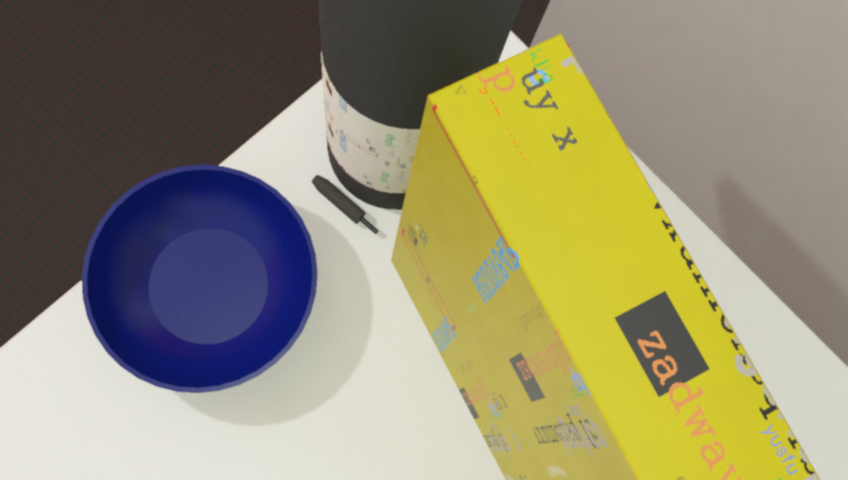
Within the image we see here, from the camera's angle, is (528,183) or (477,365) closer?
(528,183)

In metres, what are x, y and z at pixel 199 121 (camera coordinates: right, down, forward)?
(-0.312, -0.165, 1.333)

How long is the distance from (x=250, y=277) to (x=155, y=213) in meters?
0.07

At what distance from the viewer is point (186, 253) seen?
595 mm

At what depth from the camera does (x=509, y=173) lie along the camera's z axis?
327mm

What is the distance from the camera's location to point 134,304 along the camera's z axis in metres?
0.58

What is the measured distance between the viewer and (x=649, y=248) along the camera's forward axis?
1.067ft

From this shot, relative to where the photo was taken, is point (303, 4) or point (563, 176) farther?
point (303, 4)

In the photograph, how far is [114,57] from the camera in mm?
1344

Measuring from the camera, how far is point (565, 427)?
370 millimetres

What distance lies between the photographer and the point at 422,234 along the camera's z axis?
1.521ft

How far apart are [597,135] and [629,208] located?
0.091 feet

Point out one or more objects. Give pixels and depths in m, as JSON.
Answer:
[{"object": "plug", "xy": [341, 201], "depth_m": 0.604}]

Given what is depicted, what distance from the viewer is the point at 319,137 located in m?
0.62

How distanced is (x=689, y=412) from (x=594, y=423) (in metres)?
0.03

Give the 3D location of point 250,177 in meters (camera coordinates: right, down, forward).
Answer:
(-0.104, -0.038, 0.576)

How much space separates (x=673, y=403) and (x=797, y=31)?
1.759 feet

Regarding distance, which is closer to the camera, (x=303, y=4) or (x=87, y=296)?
(x=87, y=296)
